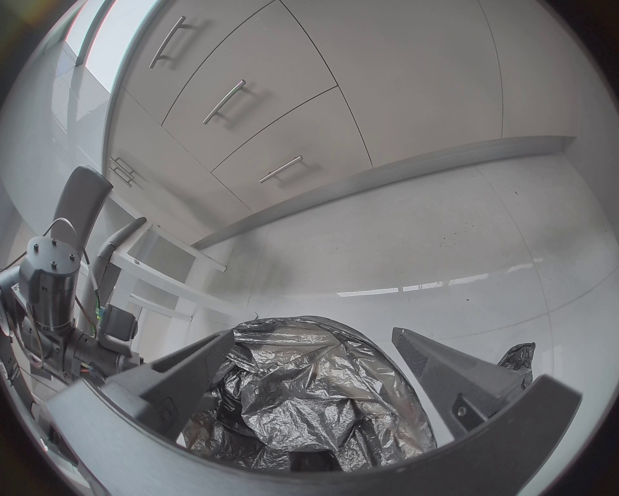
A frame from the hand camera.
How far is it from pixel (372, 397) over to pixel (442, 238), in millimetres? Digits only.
381
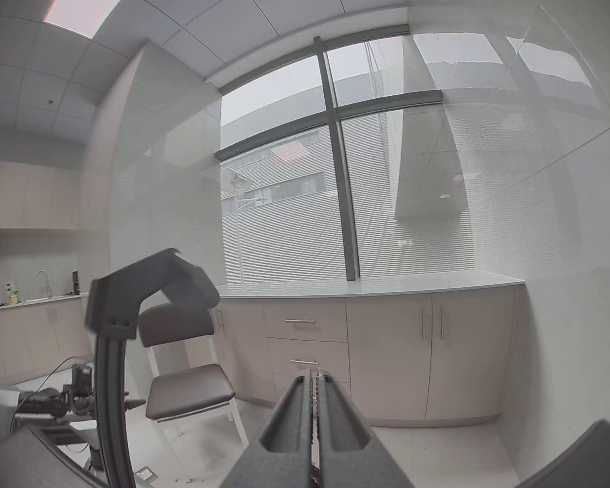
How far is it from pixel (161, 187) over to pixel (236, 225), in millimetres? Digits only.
717
